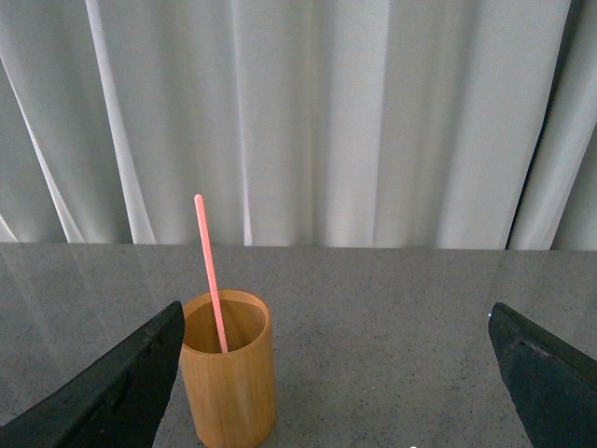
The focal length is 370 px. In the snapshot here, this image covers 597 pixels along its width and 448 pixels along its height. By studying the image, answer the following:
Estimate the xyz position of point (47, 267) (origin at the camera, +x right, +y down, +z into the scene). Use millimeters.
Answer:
(-413, 63, 604)

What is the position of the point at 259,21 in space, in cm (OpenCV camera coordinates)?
(-5.0, -26.6, 47.2)

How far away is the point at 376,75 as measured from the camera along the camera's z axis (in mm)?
500

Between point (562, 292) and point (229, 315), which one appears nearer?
point (229, 315)

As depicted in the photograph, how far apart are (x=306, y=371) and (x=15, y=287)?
47.1 cm

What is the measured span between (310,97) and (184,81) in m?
0.188

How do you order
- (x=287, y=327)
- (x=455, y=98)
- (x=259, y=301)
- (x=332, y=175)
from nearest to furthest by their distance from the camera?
(x=259, y=301) → (x=287, y=327) → (x=455, y=98) → (x=332, y=175)

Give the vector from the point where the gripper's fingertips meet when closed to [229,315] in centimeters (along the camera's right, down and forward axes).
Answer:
(-7.3, 5.9, 24.9)

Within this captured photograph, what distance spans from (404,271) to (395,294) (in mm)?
63

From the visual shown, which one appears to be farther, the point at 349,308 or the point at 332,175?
the point at 332,175

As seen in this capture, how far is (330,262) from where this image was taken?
23.91 inches

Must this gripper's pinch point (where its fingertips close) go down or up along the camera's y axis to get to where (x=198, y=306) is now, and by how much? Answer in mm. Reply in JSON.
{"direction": "down", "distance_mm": 47}

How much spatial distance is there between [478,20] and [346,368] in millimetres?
468

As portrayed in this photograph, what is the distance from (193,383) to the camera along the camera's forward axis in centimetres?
29.9

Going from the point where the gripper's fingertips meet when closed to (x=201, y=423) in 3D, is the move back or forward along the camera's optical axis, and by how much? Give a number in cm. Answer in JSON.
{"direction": "forward", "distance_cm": 22.5}

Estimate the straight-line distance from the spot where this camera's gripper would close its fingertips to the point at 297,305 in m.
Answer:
0.426

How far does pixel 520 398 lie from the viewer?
8.8 cm

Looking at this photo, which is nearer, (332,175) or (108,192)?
(332,175)

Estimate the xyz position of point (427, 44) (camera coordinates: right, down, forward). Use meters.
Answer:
(0.171, -0.245, 0.490)

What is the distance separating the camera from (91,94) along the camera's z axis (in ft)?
1.865

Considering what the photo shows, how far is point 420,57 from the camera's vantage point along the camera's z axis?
1.627 feet

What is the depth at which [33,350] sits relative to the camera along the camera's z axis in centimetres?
45.3

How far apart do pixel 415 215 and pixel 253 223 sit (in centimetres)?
27.5

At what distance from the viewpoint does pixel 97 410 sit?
0.064 m

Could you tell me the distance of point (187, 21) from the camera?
0.507 m

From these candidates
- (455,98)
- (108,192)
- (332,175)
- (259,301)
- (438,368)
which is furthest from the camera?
(108,192)

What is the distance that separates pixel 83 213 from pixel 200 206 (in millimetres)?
415
